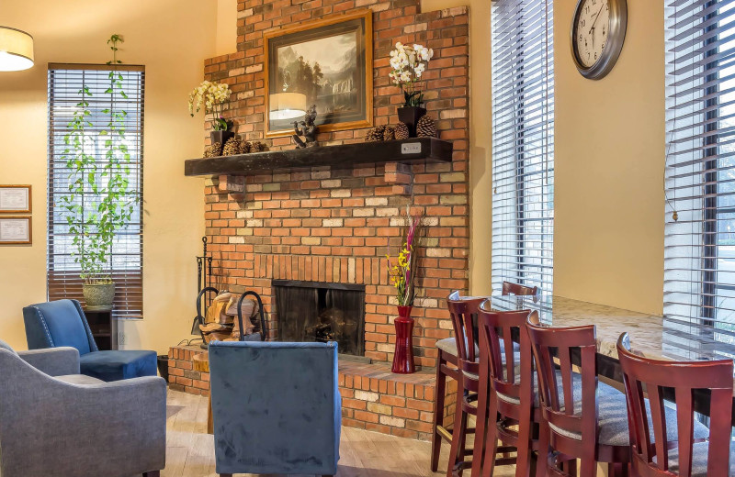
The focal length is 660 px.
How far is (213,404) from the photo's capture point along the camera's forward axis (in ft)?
10.0

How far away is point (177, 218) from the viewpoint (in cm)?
585

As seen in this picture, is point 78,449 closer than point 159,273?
Yes

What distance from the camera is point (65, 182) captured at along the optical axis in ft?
19.1

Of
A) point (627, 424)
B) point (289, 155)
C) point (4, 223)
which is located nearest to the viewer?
point (627, 424)

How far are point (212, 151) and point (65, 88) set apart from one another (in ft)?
5.28

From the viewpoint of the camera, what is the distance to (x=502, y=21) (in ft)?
14.4

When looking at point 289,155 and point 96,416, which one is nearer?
point 96,416

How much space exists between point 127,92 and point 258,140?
1.42m

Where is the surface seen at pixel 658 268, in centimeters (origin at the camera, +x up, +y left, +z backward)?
(-12, -121, -274)

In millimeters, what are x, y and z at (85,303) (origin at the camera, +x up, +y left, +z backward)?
(-555, 2411, -5629)

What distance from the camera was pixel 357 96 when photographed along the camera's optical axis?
4883 millimetres

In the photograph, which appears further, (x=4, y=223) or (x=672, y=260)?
(x=4, y=223)

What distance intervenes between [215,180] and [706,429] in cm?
457

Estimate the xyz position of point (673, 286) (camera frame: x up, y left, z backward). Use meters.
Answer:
(-0.20, -1.25, -2.69)

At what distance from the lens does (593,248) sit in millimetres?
3234

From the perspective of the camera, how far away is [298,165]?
489 cm

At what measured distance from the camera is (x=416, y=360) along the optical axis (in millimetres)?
4625

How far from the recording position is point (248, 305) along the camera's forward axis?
5215mm

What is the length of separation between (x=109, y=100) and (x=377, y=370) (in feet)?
11.3

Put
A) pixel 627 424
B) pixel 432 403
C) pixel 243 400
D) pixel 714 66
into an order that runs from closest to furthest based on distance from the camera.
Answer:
pixel 627 424 → pixel 714 66 → pixel 243 400 → pixel 432 403

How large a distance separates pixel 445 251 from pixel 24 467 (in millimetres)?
2782

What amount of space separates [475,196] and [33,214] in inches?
153
